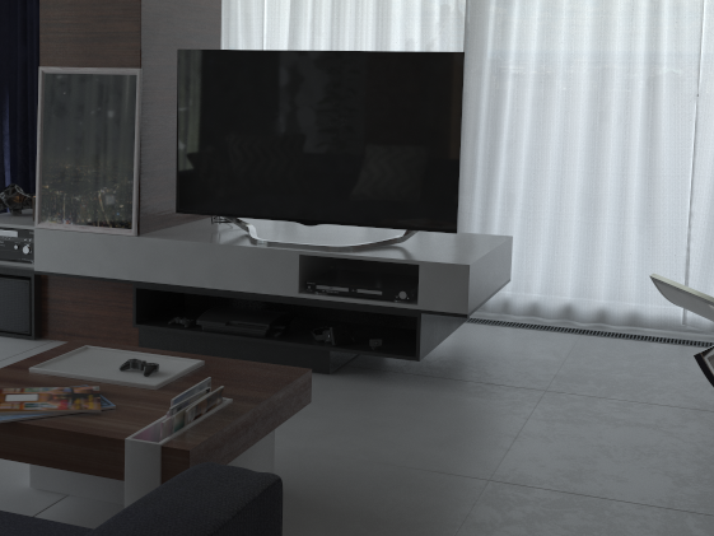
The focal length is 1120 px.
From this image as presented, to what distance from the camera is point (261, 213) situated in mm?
4684

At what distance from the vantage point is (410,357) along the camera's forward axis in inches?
172

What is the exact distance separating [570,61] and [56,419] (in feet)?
11.7

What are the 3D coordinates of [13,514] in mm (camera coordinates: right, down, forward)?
(-687, 494, 2221)

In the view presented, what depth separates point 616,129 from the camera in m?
5.52

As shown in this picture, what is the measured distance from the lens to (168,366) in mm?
3235

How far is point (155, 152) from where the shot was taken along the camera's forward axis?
188 inches

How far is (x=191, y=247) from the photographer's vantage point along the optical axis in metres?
4.58

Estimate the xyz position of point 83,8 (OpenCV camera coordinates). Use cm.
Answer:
(-116, -110, 463)

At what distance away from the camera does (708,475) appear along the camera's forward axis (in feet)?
11.7

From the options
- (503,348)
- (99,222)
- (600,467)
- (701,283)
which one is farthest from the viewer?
(701,283)

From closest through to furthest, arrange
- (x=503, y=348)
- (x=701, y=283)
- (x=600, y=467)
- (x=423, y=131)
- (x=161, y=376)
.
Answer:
(x=161, y=376)
(x=600, y=467)
(x=423, y=131)
(x=503, y=348)
(x=701, y=283)

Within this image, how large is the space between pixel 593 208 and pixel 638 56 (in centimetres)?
75

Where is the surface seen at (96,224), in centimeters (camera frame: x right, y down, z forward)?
(-111, -18, 472)

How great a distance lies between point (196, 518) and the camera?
68.2 inches

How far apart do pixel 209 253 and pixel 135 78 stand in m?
0.80

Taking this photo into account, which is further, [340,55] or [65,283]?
[65,283]

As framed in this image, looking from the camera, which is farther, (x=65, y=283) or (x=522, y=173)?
(x=522, y=173)

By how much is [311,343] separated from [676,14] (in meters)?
2.36

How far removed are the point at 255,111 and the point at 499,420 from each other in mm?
1608

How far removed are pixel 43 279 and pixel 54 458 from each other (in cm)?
236

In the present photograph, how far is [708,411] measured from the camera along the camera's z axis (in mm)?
4264

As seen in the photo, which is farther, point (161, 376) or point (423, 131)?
point (423, 131)
